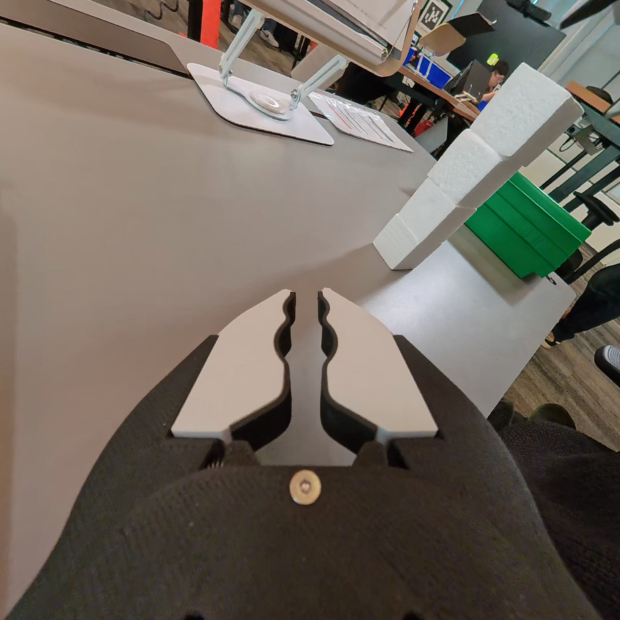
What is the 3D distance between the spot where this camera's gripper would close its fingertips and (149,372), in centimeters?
10.3

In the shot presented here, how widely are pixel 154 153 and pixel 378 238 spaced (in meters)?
0.263

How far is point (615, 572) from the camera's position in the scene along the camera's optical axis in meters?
0.166

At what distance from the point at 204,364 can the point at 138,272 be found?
140 mm

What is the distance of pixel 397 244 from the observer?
0.317 meters

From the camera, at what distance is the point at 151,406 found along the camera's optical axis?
2.72 inches

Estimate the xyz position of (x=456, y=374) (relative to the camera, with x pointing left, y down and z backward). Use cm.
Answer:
(-15.2, 6.6, -26.9)

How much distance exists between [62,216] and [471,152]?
1.103 ft

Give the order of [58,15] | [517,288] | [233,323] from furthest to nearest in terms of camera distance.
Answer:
[517,288] → [58,15] → [233,323]

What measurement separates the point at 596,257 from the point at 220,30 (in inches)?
169.58

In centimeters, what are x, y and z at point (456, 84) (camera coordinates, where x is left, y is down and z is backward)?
(-186.7, -287.6, -331.7)

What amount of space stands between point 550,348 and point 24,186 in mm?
2855

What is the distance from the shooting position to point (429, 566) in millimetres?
41

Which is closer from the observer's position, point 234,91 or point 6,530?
point 6,530

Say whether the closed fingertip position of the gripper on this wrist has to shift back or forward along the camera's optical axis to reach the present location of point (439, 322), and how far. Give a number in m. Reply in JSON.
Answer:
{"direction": "forward", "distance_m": 0.165}

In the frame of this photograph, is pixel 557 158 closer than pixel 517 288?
No

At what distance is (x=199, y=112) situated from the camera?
0.345 m

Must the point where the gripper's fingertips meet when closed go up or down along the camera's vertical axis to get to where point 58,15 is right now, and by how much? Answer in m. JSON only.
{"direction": "up", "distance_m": 0.362}

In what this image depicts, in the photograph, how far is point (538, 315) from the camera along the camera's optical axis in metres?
0.446

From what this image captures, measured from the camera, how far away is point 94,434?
12.7 centimetres

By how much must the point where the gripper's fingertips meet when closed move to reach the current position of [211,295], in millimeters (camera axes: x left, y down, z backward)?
(73, -1, -54)

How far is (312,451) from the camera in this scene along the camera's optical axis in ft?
0.545

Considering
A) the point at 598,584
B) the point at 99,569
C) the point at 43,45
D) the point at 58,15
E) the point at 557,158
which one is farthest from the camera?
the point at 557,158

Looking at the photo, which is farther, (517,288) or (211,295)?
(517,288)

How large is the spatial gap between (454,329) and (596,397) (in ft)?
8.533

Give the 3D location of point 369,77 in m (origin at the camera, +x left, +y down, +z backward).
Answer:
(-0.515, -2.013, -2.250)

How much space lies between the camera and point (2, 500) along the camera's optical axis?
0.104 meters
